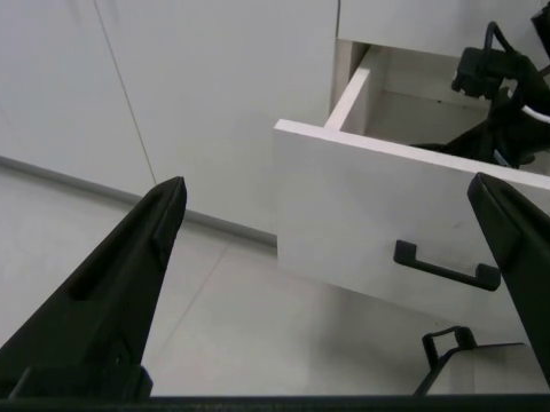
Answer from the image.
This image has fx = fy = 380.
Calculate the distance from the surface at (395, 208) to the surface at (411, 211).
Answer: 1.5 centimetres
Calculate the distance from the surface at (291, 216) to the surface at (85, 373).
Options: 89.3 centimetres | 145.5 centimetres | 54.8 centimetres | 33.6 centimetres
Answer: 33.6 centimetres
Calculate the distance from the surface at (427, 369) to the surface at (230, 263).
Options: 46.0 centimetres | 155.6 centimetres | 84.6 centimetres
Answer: 46.0 centimetres
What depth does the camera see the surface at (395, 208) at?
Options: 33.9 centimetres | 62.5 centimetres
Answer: 33.9 centimetres
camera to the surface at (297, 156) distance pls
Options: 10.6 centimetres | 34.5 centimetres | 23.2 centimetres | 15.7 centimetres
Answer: 34.5 centimetres
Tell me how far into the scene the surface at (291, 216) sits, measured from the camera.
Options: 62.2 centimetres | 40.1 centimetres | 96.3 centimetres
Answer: 40.1 centimetres
